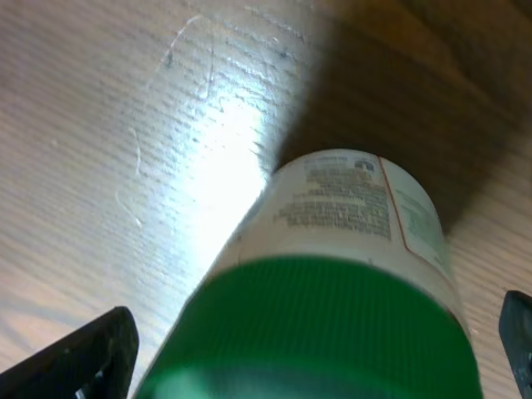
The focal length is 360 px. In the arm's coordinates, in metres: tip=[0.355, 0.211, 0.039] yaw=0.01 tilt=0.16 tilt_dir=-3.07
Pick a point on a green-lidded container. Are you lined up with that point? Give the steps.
Green-lidded container: pixel (320, 317)
Spot straight below the gripper: (330, 234)
Offset right in the picture ~ 0.006 m, ignoring height (the point only appears left of the landing spot because of the viewpoint)
Offset up in the picture ~ 0.028 m, ignoring height (the point only appears below the landing spot because of the viewpoint)
Picture right, in the arm's axes = (cos(yaw), sin(yaw)) = (cos(0.01), sin(0.01)) = (1.000, 0.010)
Picture up, in the arm's axes = (-sin(yaw), cos(yaw)) = (-0.010, 1.000)
Move = offset right * picture right + offset up * picture up = 0.006 * (1.000, 0.010) + 0.028 * (-0.010, 1.000) = (0.006, 0.028) m
Goal = tip + move = (0.355, 0.211) + (0.006, 0.028) = (0.361, 0.239) m
Distance to move = sqrt(0.006**2 + 0.028**2) = 0.029 m
Lined up (within 0.02 m)? 0.029 >= 0.02, so no
